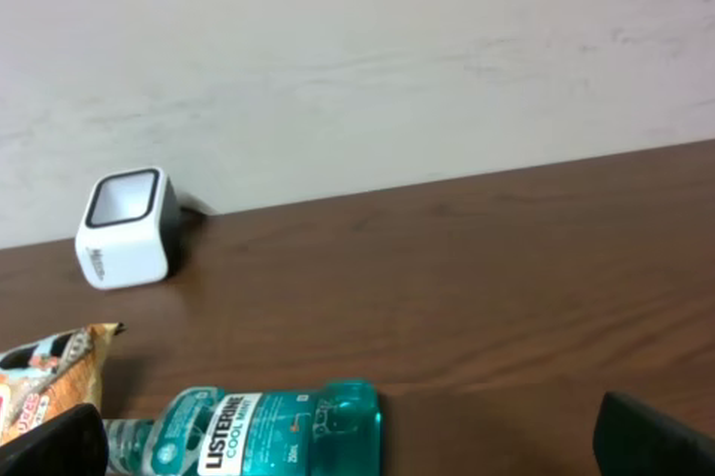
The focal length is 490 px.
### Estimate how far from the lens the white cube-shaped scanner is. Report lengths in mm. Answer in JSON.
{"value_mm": 470}

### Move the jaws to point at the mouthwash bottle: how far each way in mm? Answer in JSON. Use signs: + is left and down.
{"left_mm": 31, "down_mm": 118}

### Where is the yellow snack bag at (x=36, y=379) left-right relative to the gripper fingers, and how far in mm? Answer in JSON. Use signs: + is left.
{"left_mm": 190}

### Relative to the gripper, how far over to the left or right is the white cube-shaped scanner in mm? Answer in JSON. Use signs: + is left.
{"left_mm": 207}

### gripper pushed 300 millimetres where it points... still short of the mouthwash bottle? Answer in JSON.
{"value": false}

